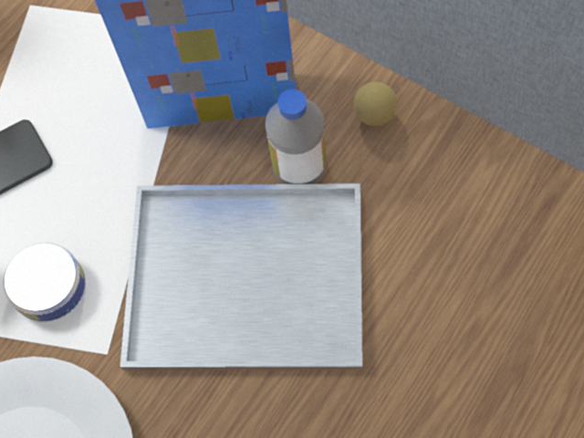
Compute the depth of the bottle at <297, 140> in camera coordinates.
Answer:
About 103.1cm
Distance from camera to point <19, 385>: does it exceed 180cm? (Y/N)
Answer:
N
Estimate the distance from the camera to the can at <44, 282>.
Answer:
About 106.4cm
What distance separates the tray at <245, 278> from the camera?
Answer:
About 108.5cm
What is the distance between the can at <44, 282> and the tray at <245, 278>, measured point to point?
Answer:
About 22.0cm
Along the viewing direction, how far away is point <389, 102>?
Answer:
About 111.9cm
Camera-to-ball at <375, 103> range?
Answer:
About 111.4cm
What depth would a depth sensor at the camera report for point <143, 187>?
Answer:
About 112.5cm
